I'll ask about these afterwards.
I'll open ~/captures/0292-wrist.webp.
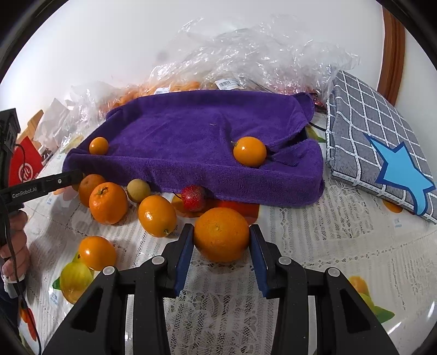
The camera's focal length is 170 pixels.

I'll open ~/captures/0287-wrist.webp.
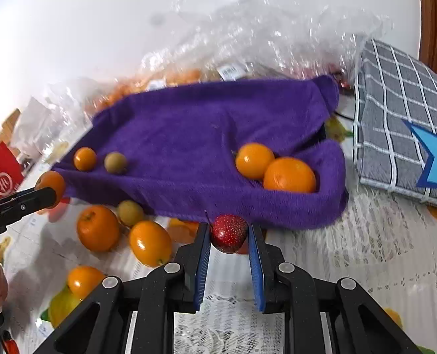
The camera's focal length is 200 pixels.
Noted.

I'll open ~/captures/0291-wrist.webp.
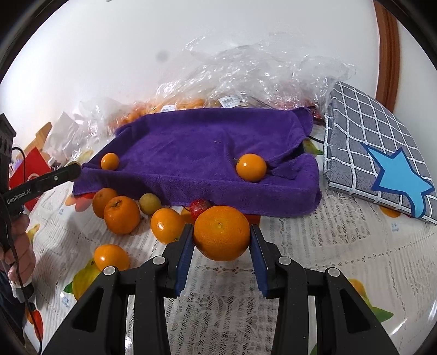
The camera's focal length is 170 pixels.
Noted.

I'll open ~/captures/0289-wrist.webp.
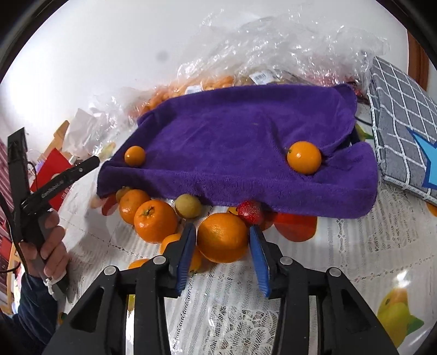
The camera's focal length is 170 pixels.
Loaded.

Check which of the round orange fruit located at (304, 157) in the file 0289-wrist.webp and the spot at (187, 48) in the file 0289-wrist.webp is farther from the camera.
the spot at (187, 48) in the file 0289-wrist.webp

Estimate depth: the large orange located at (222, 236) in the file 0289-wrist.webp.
about 0.106 meters

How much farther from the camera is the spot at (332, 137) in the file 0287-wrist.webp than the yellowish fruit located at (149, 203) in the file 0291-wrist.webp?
0.041 meters

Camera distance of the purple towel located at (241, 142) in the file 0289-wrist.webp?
about 0.208 meters

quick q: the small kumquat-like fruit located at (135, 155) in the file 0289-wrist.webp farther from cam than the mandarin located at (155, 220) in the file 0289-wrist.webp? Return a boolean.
true

